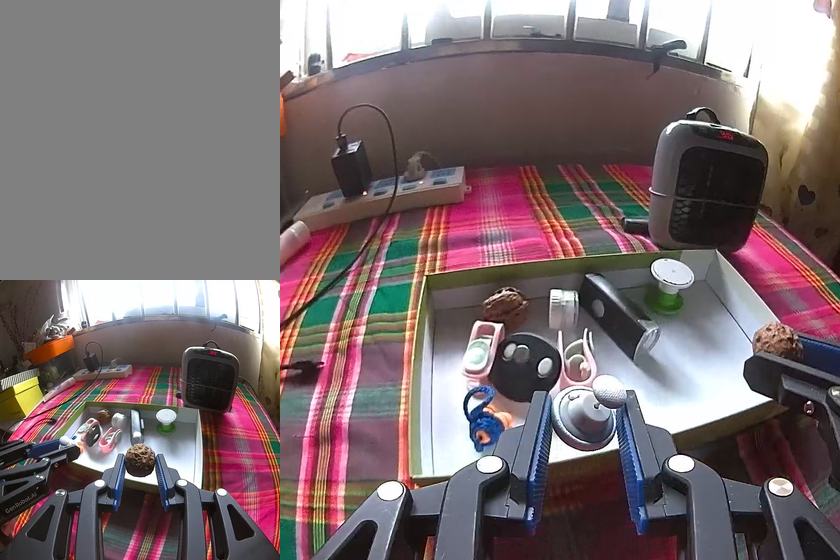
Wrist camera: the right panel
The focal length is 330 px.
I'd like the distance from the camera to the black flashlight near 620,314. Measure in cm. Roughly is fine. about 22 centimetres
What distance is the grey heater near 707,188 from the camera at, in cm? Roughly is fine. about 27 centimetres
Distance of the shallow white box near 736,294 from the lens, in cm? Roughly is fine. about 25 centimetres
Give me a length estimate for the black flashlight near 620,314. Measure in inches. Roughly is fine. about 3 inches
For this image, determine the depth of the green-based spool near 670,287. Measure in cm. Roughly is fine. about 24 centimetres
